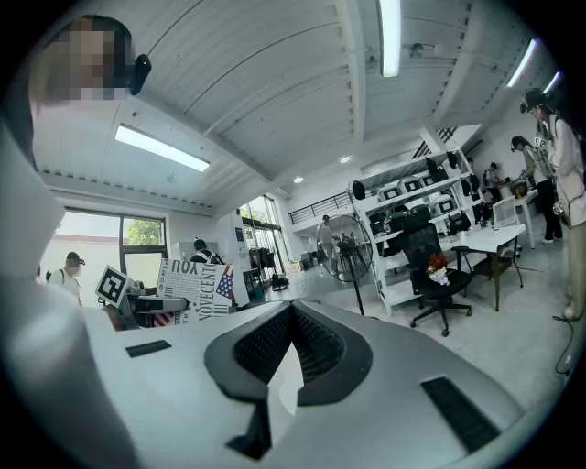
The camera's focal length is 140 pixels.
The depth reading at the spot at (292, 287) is 381 centimeters.
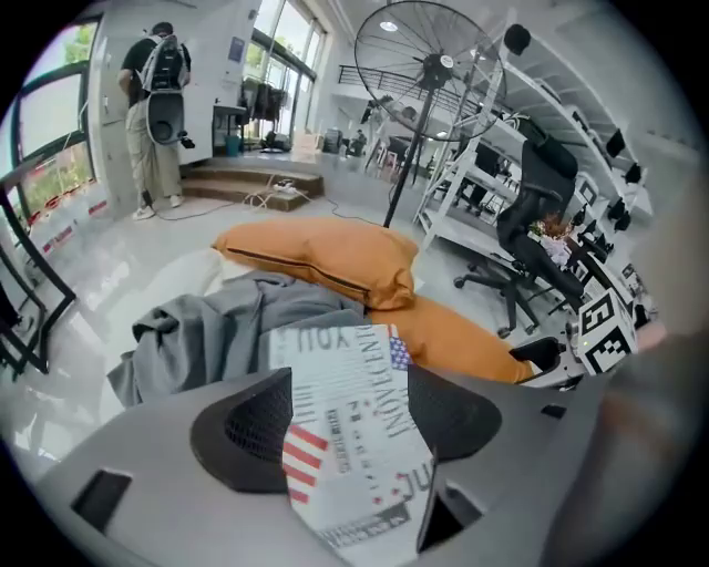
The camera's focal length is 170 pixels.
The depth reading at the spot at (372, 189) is 159 centimeters.
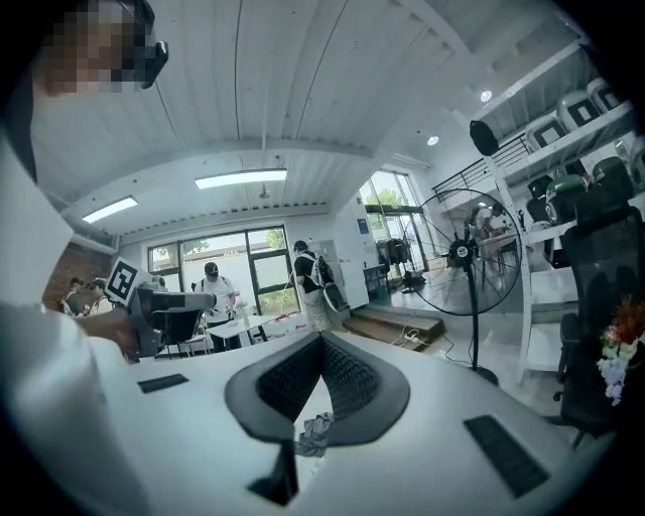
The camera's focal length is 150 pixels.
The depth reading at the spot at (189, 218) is 282 centimeters.
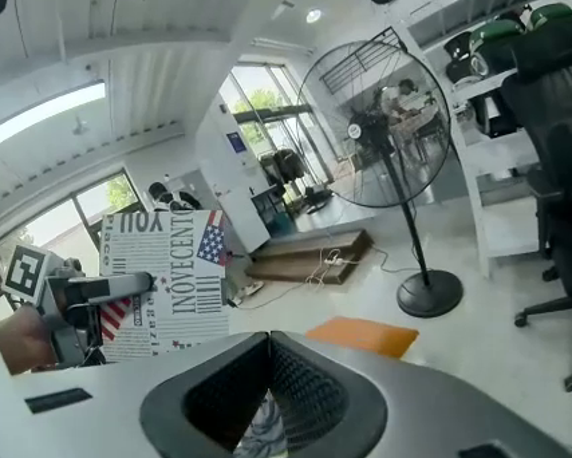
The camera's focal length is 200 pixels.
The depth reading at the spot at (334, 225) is 241 centimeters.
